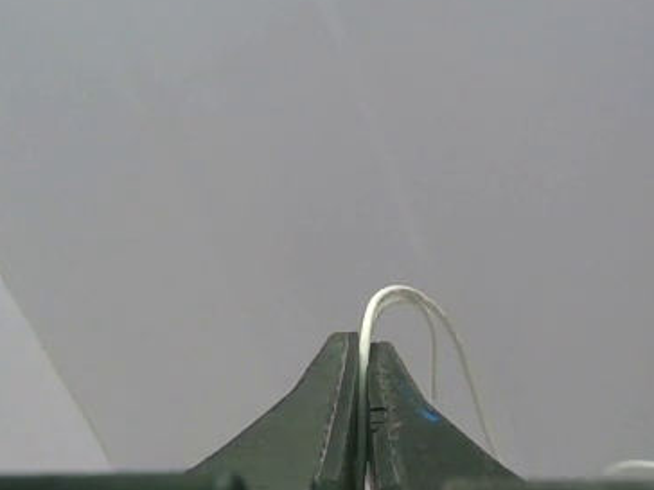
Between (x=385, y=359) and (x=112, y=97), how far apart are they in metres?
0.585

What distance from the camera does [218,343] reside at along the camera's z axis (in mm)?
709

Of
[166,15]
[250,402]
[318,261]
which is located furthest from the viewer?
[250,402]

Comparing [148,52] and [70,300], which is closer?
[148,52]

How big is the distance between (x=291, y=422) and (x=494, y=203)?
0.583 m

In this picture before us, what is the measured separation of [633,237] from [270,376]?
14.91 inches

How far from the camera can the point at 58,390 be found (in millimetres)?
706

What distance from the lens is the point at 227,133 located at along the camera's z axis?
2.141 ft

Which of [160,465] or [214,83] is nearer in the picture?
[214,83]

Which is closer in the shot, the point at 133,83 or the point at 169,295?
the point at 133,83

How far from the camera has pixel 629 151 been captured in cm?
62.8

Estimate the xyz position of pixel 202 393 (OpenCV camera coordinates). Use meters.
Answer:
(-0.127, 0.153, 0.725)

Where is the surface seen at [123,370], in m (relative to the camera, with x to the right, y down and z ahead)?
(-0.206, 0.128, 0.725)

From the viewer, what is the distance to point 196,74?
64.0 cm

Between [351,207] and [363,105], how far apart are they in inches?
3.73

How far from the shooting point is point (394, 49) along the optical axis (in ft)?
2.039

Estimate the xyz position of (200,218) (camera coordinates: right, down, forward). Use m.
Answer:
(-0.119, -0.025, 0.676)

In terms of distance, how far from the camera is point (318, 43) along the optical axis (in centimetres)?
62.6

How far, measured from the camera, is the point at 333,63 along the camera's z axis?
62.9cm

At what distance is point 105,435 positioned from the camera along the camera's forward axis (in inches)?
29.37

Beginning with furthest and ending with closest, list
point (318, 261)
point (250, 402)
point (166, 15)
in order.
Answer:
point (250, 402) → point (318, 261) → point (166, 15)

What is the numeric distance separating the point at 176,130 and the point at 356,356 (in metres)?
0.559

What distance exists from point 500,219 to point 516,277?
5.9 centimetres
